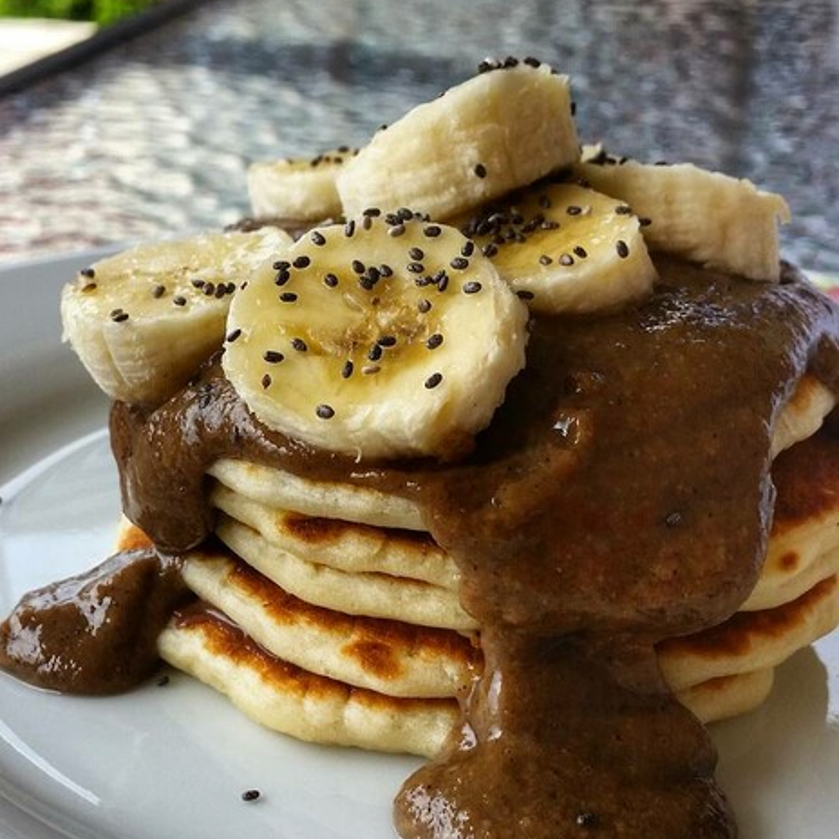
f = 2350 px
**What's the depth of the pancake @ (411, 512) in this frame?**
Around 10.6in.

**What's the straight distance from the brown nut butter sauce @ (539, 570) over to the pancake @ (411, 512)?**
Around 0.7in.

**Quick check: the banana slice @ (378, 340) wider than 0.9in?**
Yes.

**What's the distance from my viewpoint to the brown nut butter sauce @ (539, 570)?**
Around 10.1in.

